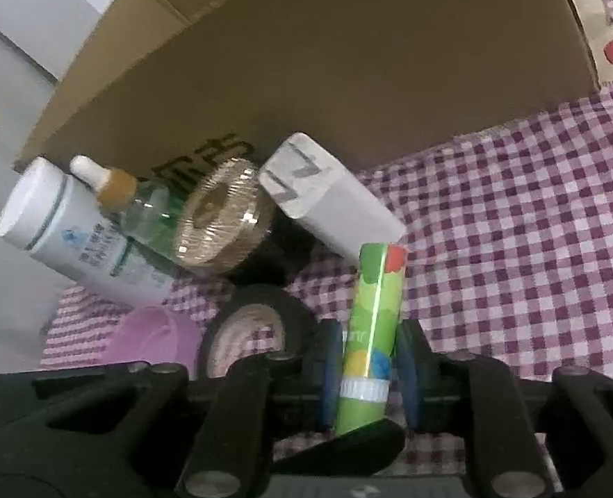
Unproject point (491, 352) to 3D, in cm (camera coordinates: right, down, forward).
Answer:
(6.6, 3.9, 17.6)

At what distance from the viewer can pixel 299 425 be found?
0.311 feet

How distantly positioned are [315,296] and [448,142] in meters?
0.096

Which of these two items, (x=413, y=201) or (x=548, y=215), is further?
(x=413, y=201)

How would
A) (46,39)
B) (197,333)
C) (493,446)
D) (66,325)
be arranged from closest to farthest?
(493,446) < (197,333) < (66,325) < (46,39)

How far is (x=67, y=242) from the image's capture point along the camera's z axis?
278mm

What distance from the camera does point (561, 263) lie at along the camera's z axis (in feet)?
0.562

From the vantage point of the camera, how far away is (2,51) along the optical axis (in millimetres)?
1181

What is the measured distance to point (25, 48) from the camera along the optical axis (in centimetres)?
119.6

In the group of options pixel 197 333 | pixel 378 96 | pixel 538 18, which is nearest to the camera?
pixel 538 18

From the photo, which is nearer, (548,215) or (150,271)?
(548,215)

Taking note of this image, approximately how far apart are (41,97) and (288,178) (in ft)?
4.501

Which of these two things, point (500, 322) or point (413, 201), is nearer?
point (500, 322)

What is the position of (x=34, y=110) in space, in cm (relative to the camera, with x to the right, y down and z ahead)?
(-77.7, -37.1, 127.1)

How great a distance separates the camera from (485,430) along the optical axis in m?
0.069

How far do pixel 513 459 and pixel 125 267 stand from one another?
279 millimetres

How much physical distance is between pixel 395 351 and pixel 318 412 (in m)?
0.037

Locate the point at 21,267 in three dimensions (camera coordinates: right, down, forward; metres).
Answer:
(-0.761, 0.060, 1.222)

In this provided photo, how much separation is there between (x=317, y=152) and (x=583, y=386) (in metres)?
0.153

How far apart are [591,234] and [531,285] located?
0.029 meters

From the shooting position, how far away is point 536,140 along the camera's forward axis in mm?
201

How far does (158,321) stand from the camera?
295 mm

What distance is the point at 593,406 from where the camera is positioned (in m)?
0.069
